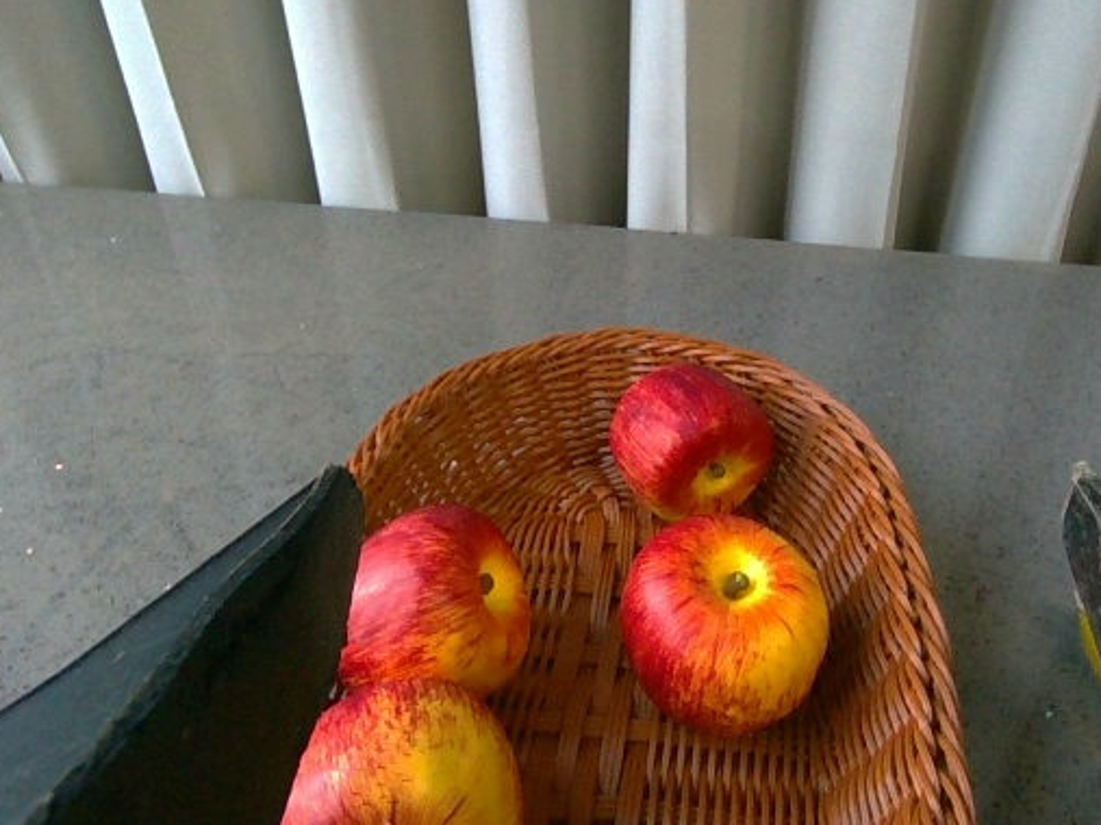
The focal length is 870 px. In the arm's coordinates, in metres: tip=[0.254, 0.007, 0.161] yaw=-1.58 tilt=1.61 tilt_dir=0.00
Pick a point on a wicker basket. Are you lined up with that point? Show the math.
Wicker basket: at (504, 435)
Going straight down, the gripper lands: below the picture
Error right in the picture ≈ -0.064 m
Error up in the picture ≈ 0.272 m
Picture right, in the arm's axes = (cos(yaw), sin(yaw)) = (cos(-1.58), sin(-1.58)) = (-0.009, -1.000)
Picture up, in the arm's axes = (-sin(yaw), cos(yaw)) = (1.000, -0.009)
Move = error right × picture right + error up × picture up = -0.064 × (-0.009, -1.000) + 0.272 × (1.000, -0.009) = (0.273, 0.062) m
Target = tip + move = (0.254, 0.007) + (0.273, 0.062) = (0.527, 0.069) m
Distance to move = √(0.273² + 0.062²) = 0.280 m
Lined up (within 0.02 m)? 0.280 ≥ 0.02, so no
